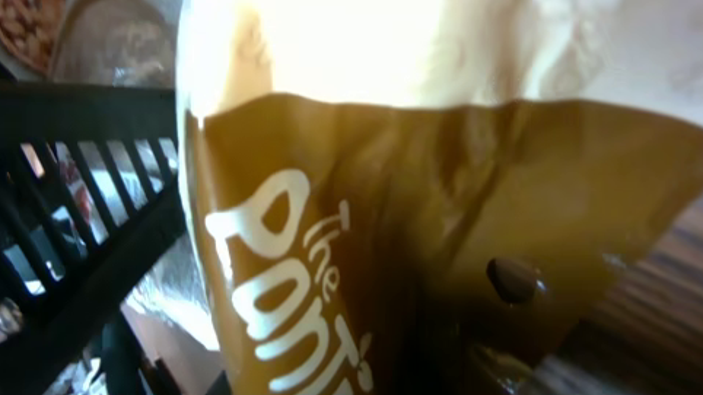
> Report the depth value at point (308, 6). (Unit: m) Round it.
0.06
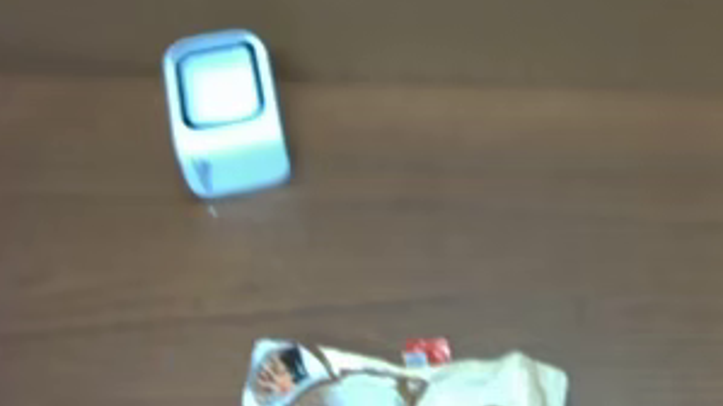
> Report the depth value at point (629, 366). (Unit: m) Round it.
0.56
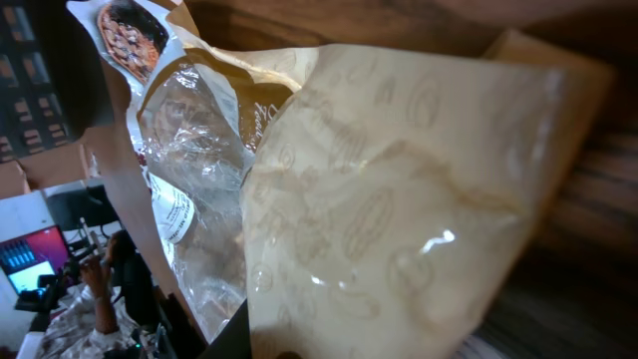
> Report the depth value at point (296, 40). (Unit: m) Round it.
0.10
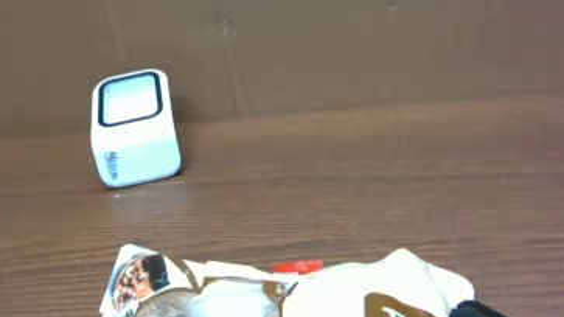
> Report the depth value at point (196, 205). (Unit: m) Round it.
0.48
